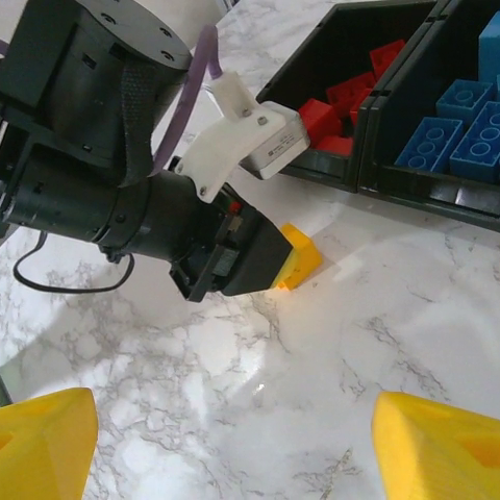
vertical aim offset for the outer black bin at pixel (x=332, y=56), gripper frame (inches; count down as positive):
-3.2
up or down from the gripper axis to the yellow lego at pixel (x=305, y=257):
down
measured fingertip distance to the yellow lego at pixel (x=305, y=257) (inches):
9.7
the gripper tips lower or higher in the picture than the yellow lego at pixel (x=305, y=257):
lower
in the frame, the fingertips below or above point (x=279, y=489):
above
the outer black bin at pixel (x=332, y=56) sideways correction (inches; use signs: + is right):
3.9
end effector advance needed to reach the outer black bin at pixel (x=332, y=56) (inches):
15.7
